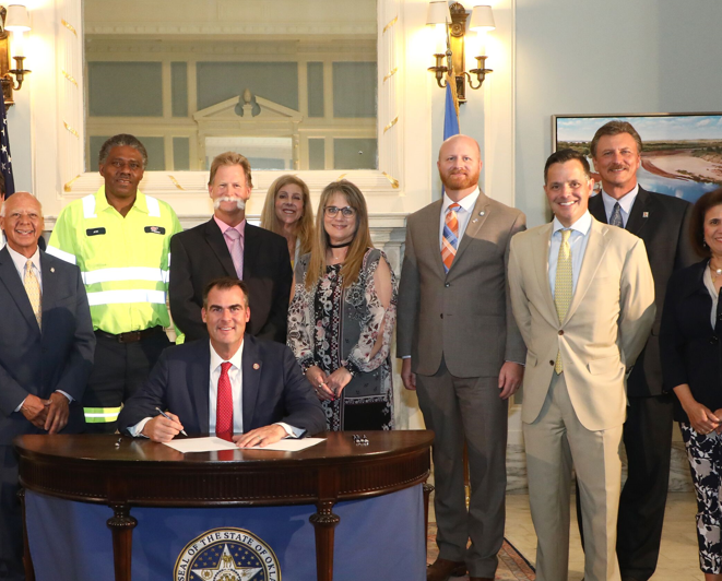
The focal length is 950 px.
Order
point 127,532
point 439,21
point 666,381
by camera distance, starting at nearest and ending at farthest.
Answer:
point 127,532 < point 666,381 < point 439,21

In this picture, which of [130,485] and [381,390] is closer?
[130,485]

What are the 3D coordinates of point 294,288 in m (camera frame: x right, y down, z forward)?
(-0.28, -0.01, 4.03)

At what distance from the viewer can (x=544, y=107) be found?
6038 mm

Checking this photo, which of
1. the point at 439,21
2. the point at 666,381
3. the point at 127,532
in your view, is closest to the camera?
the point at 127,532

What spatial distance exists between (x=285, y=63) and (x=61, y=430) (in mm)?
3343

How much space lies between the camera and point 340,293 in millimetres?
3911

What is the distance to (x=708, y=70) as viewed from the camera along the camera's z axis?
6.09 meters

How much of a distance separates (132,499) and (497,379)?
1.61 meters

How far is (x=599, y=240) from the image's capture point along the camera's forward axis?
3537mm

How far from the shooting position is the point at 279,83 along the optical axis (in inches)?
245

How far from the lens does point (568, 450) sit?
11.9 feet

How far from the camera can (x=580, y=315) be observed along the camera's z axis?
3.48 metres

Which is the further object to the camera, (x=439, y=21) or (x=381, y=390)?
(x=439, y=21)

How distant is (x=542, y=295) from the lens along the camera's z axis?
3.55 m

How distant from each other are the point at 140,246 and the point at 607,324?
75.6 inches

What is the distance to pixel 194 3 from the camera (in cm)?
622

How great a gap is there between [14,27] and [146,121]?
984 mm

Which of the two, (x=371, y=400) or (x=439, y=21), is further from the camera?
(x=439, y=21)

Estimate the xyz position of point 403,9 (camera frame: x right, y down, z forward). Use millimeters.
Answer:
(258, -1734, 6007)

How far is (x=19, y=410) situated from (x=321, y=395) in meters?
1.18

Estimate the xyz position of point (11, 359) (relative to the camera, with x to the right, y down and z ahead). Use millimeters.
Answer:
(-1354, 268, 3608)

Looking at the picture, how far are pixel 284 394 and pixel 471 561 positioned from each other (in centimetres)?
112
